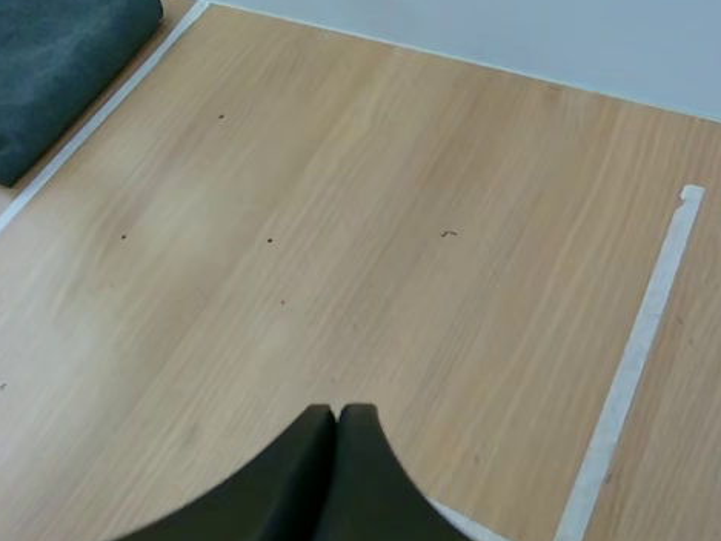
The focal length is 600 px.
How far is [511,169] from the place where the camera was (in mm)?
389

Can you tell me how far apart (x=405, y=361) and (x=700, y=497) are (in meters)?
0.163

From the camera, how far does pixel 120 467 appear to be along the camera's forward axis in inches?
13.55

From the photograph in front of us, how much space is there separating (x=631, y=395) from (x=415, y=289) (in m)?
0.135

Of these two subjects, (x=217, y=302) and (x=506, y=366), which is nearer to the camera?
(x=506, y=366)

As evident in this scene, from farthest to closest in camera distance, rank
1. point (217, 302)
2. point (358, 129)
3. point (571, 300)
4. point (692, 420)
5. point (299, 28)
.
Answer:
point (299, 28) → point (358, 129) → point (217, 302) → point (571, 300) → point (692, 420)

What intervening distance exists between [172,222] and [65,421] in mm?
146

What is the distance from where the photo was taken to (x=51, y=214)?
1.507ft

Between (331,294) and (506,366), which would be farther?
(331,294)

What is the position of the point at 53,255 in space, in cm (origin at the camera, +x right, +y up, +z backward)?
(-21.6, 1.0, -43.8)

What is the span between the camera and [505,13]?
15.49 inches

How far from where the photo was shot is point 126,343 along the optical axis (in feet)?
1.266

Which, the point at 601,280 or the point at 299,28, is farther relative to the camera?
the point at 299,28

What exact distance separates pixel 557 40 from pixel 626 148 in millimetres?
86

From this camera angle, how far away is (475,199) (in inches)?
15.11

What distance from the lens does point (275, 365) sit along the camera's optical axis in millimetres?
356

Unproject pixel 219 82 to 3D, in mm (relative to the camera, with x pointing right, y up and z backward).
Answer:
(-115, 154, -497)

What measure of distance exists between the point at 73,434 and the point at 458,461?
226 millimetres

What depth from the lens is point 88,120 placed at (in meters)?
0.505

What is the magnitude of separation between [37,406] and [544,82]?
398mm

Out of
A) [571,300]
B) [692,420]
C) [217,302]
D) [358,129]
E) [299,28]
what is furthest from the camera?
[299,28]

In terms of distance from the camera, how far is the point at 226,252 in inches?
15.97

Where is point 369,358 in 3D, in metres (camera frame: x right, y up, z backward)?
(0.006, -0.051, -0.345)
